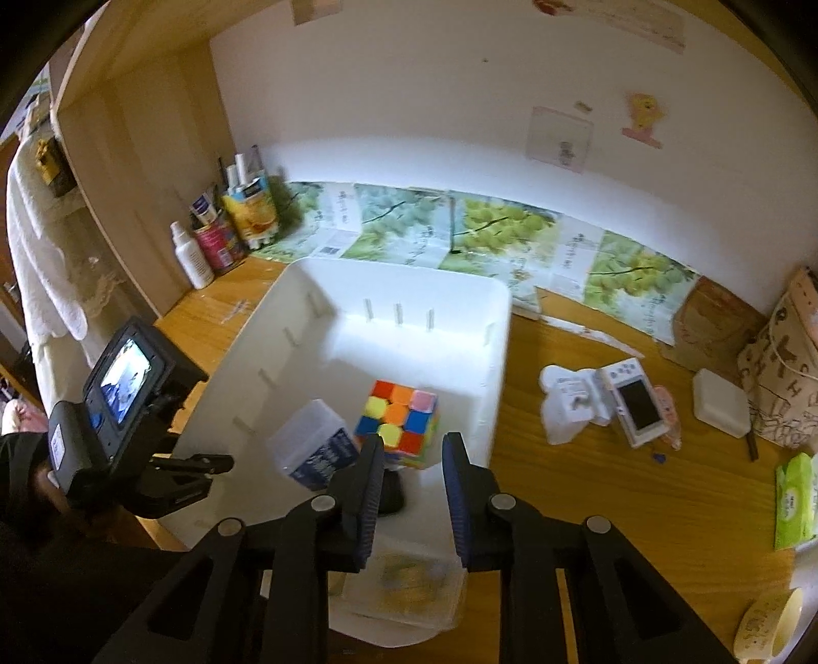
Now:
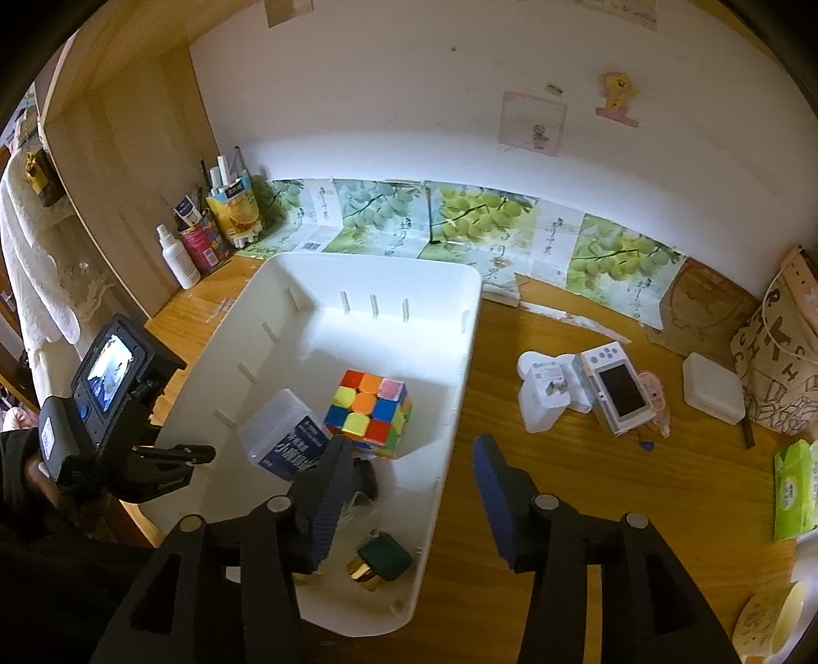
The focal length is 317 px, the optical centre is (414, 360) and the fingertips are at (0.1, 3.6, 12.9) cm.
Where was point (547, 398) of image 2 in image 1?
[572, 412]
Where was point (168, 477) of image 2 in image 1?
[186, 490]
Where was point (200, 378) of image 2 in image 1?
[219, 385]
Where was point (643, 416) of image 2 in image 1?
[658, 429]
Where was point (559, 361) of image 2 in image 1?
[580, 376]
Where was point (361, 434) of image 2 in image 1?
[393, 445]
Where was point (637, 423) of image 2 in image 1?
[652, 436]
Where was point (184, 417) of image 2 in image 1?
[203, 424]
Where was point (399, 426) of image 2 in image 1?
[429, 437]
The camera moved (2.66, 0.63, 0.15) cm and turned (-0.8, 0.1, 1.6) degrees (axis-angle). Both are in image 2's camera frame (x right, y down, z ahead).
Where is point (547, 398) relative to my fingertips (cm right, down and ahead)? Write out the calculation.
Match in image 1: (572, 412)
Lens distortion: too large to triangulate
Depth ~ 25.0 cm
Right of the camera ~ 11.3 cm
Down from the camera ~ 3.2 cm
From the fingertips = (right, down, depth) - fingertips = (11.3, 3.2, 25.0) - (0.1, 3.6, 12.9) = (11.2, -0.4, 12.1) cm
Between the fingers? no
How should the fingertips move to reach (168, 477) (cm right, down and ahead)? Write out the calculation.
Match in image 1: (186, 490)
Lens distortion: too large to triangulate
Depth ~ 16.7 cm
Right of the camera ~ -17.9 cm
Down from the camera ~ 8.5 cm
From the fingertips = (right, down, depth) - fingertips = (-17.9, 8.5, 16.7) - (0.1, 3.6, 12.9) = (-18.0, 4.9, 3.8) cm
Between the fingers? no
